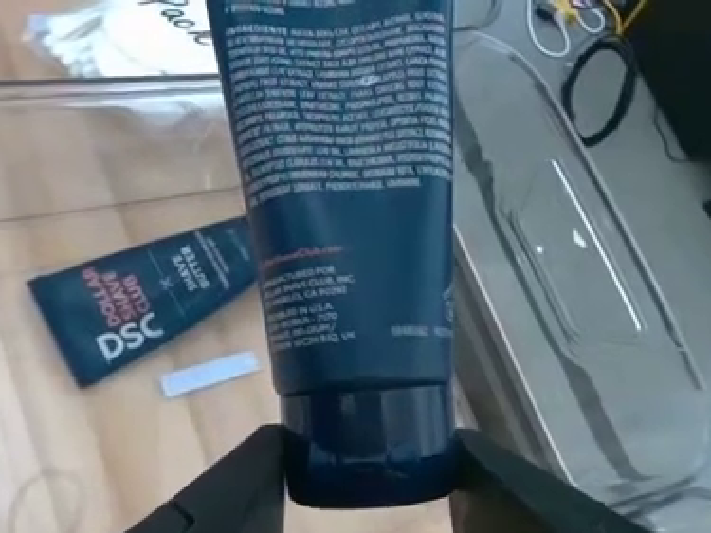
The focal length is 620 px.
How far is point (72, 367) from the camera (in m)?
0.224
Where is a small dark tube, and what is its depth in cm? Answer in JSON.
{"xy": [336, 65], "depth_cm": 9.6}
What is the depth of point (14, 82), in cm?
25.7
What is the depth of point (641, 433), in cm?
22.3
